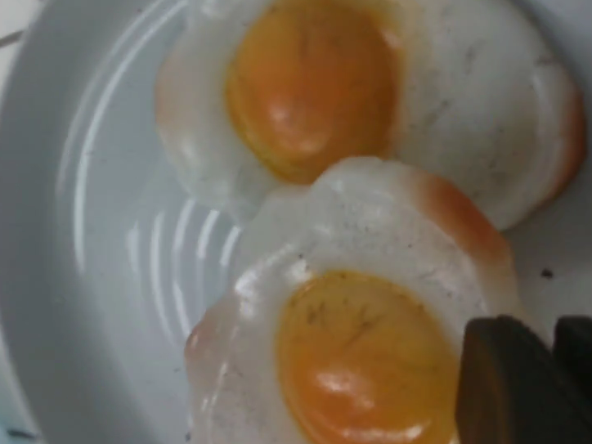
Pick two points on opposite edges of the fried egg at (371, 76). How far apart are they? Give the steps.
Real span ~ 8.7 cm
Endpoints: (160, 70), (573, 82)
Span in the image = sqrt((573 - 160)**2 + (82 - 70)**2) = 413 px
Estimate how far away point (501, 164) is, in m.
0.133
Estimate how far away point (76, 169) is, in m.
0.194
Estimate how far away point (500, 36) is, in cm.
12.9
